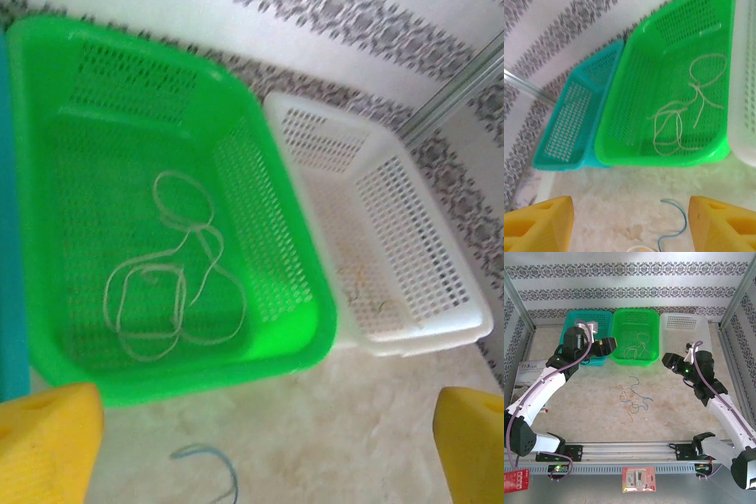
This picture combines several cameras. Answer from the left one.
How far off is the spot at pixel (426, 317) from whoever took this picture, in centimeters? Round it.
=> 57 cm
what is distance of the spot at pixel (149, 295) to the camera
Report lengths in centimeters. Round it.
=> 40 cm
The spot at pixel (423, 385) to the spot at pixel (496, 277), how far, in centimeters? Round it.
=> 28 cm
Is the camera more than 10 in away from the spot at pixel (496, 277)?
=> yes
